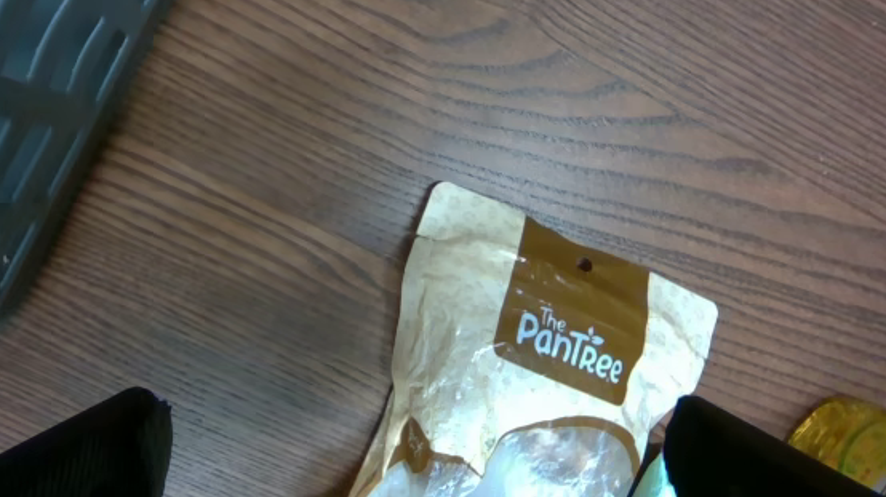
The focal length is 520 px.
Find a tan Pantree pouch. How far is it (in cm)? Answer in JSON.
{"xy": [554, 339], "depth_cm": 21.4}
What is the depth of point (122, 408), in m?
0.09
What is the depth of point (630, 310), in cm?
22.9
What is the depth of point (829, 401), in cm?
26.5
